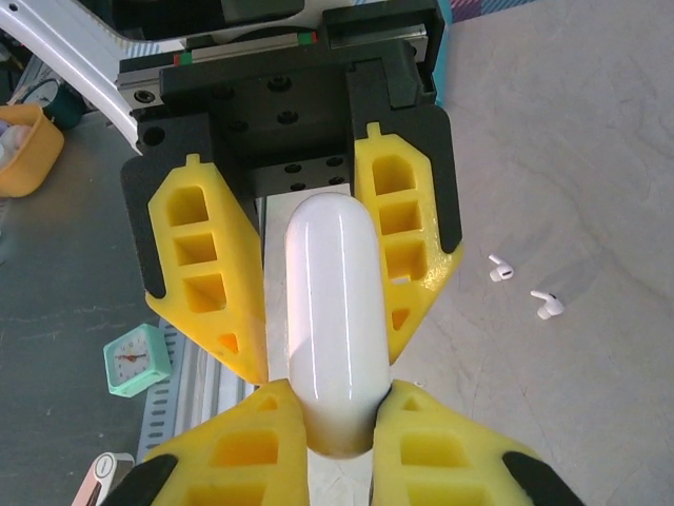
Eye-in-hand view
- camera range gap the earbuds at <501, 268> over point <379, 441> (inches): 13.7
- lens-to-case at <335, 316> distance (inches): 3.3
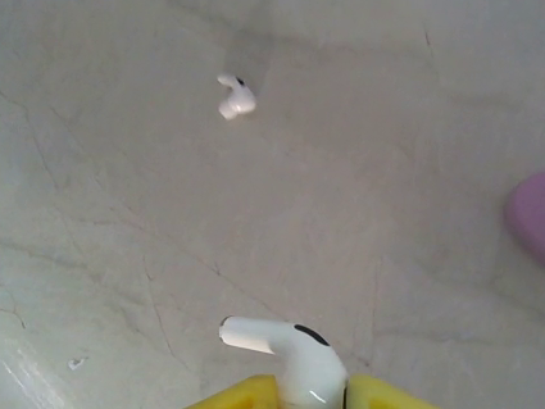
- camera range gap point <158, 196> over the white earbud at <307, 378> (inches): 8.5
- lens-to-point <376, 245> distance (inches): 11.1
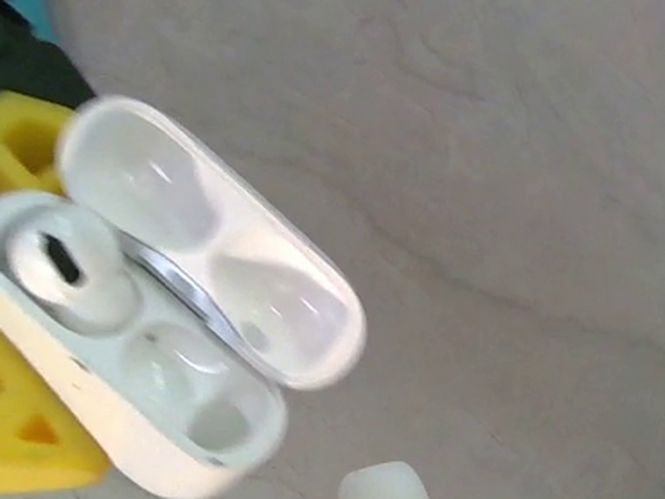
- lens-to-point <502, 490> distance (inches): 12.7
